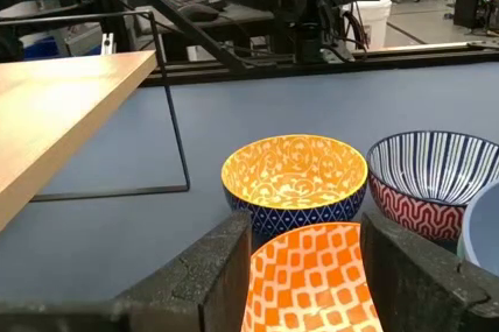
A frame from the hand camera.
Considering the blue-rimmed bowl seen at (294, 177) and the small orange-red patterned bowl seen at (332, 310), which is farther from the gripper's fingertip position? the blue-rimmed bowl
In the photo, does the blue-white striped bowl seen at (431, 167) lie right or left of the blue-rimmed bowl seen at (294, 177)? right
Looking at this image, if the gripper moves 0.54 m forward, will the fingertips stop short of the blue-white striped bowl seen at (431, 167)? no
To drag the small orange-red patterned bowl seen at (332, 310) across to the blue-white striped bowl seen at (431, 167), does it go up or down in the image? up
